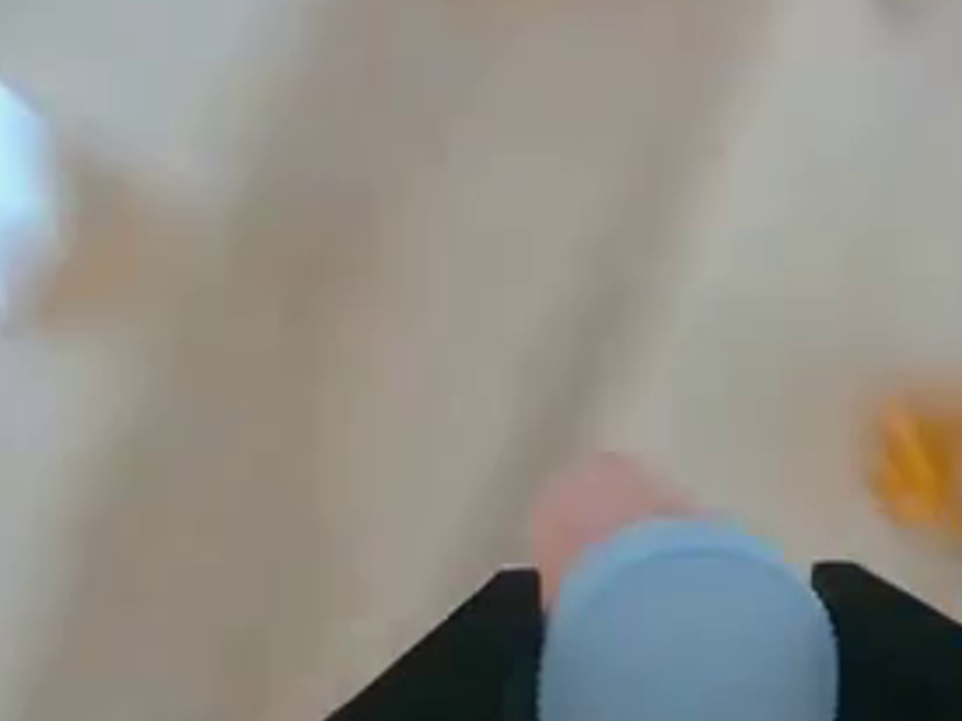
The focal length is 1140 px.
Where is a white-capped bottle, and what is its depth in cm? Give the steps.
Pixel: (687, 670)
Edge pixels: (543, 647), (834, 647)
Apparent span = 834 - 543 = 291 px
True span ~ 2.3 cm
Depth = focal length * true span / apparent span = 1140 * 2.3 / 291 = 9.0 cm
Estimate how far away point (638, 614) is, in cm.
9.1
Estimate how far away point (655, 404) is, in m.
0.292
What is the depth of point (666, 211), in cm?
28.9
